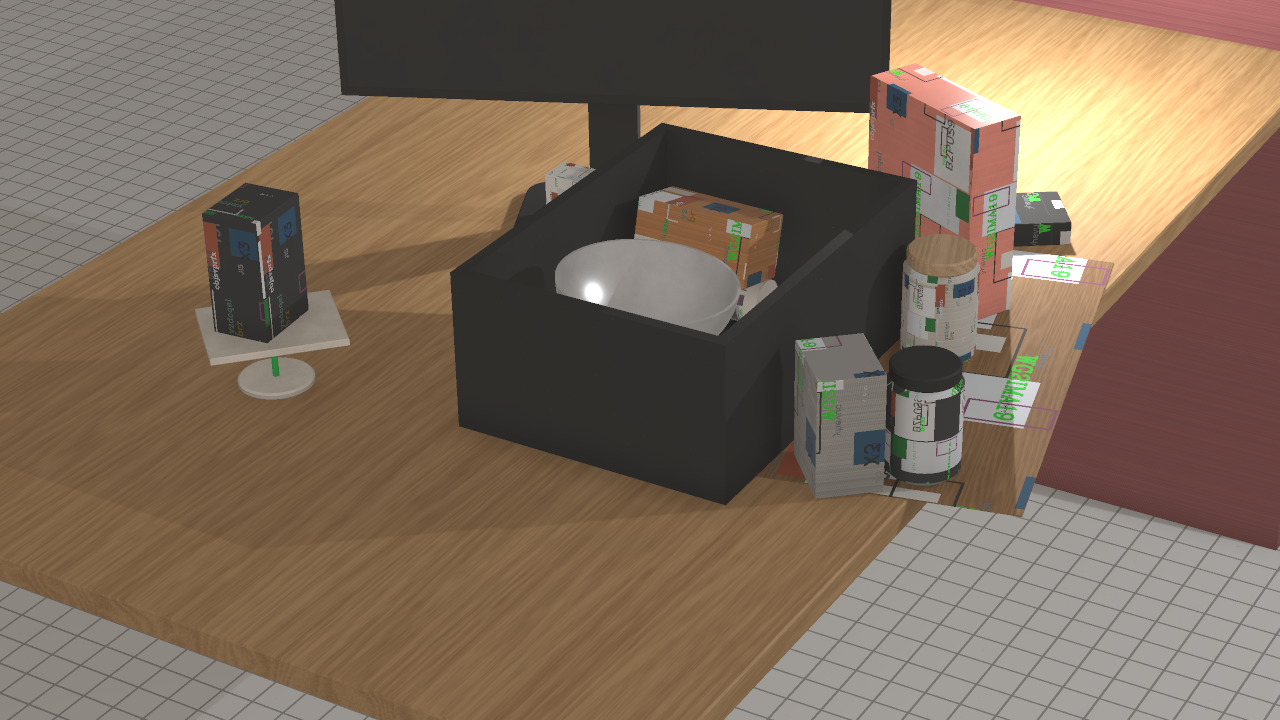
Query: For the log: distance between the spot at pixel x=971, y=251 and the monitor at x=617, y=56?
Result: 0.5 meters.
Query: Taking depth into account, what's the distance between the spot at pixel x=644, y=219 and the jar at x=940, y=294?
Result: 0.3 meters.
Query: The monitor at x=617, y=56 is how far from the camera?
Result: 2.9 meters.
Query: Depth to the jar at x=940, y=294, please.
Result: 2.6 meters.
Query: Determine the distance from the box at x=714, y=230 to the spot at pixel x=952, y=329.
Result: 0.3 meters.
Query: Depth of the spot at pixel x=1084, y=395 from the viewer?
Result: 3.8 meters.
